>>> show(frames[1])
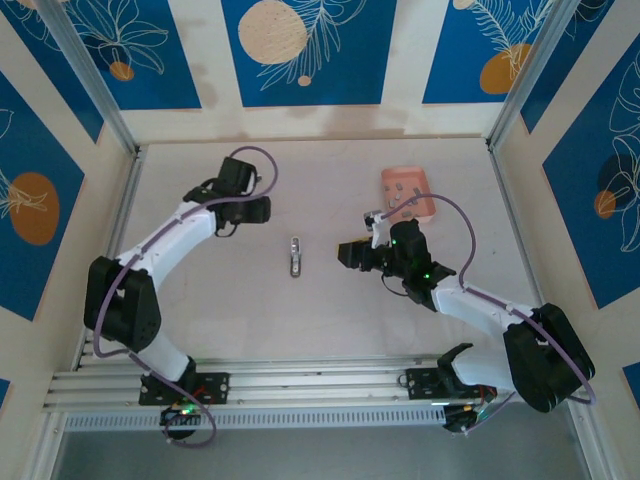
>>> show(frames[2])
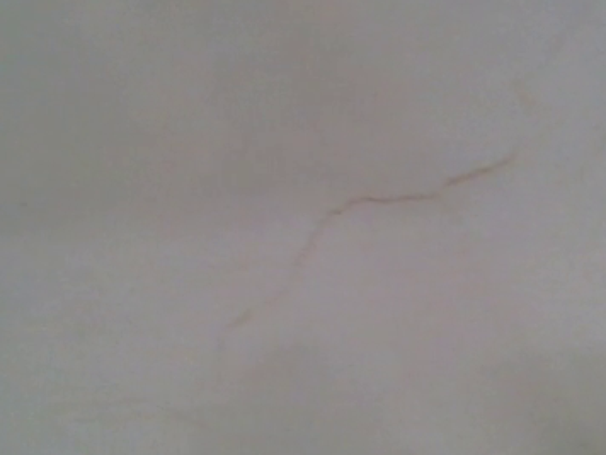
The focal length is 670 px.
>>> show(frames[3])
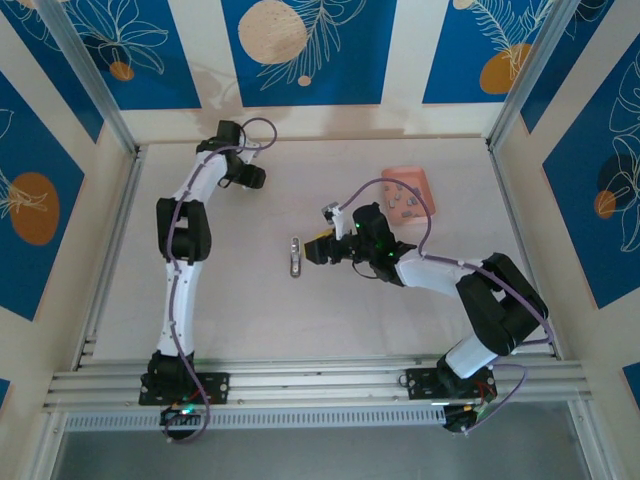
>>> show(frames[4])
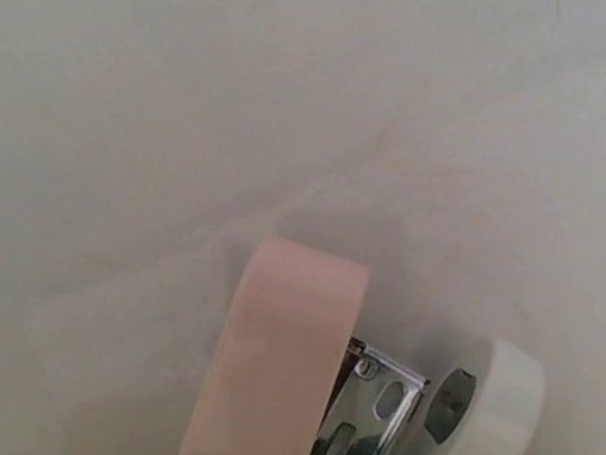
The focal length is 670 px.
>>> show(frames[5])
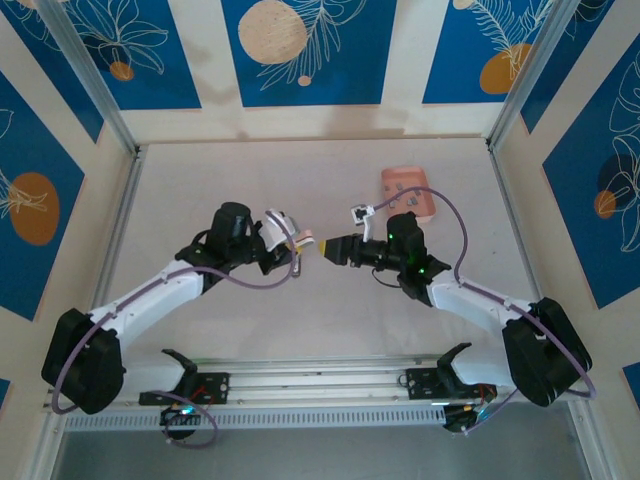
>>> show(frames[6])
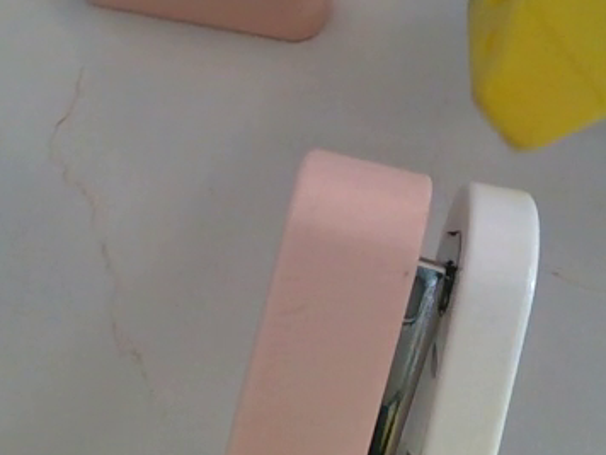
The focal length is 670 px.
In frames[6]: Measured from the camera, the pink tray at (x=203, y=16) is 41.2 centimeters away.
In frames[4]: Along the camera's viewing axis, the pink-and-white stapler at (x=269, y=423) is 8.3 centimeters out.
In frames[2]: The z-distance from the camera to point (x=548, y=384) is 23.3 centimeters.
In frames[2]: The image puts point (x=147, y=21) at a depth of 25.7 centimeters.
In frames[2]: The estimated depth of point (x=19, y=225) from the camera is 24.0 centimeters.
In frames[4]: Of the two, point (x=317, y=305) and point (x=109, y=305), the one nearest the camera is point (x=317, y=305).
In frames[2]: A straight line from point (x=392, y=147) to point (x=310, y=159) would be 3.1 centimeters long.
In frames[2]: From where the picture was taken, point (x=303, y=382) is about 23.1 centimeters away.
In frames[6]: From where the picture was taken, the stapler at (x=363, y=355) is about 7.1 centimeters away.
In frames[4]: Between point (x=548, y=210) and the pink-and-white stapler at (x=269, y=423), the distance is 5.8 centimeters.
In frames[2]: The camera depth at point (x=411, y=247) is 24.2 centimeters.
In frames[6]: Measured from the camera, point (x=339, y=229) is 7.3 centimeters away.
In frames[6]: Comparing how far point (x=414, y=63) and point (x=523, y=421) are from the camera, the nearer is point (x=523, y=421).
